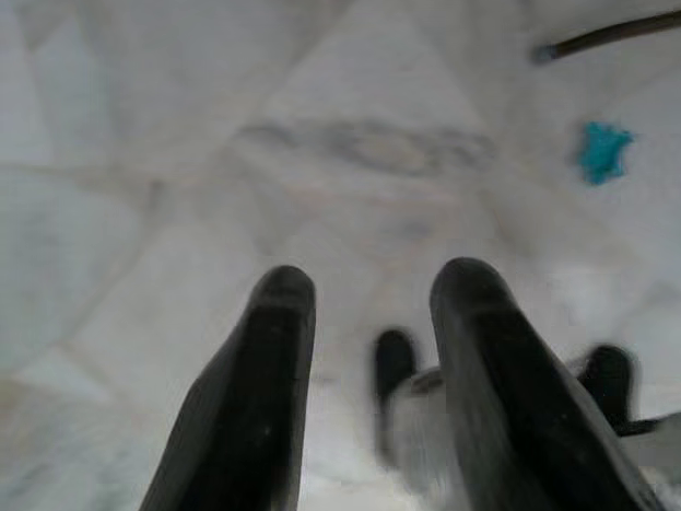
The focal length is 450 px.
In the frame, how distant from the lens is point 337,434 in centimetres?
61.8

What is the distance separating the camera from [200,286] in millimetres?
635

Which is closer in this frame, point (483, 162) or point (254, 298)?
point (254, 298)

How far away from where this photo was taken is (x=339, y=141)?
64.1 cm

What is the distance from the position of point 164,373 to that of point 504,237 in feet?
1.699

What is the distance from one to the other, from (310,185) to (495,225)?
0.880 feet

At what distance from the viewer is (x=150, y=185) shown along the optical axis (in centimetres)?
65.3

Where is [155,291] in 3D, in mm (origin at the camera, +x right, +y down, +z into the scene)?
(-264, 52, 638)

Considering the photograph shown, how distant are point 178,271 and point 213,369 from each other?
2.000 feet

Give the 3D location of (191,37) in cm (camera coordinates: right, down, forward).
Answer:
(-24.7, -36.1, 73.8)

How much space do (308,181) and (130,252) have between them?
0.277m

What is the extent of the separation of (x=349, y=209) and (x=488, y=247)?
204 mm

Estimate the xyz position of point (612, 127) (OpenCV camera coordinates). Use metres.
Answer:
(0.388, -0.183, 0.629)

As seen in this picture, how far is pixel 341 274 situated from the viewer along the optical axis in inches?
24.79

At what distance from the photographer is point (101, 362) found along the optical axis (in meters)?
0.635

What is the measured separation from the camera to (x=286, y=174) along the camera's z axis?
2.097 ft

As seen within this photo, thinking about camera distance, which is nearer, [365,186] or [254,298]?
[254,298]

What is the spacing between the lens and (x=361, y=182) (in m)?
0.636

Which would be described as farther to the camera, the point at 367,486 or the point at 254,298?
the point at 367,486

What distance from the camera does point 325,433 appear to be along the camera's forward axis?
0.619 m

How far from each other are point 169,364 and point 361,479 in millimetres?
312
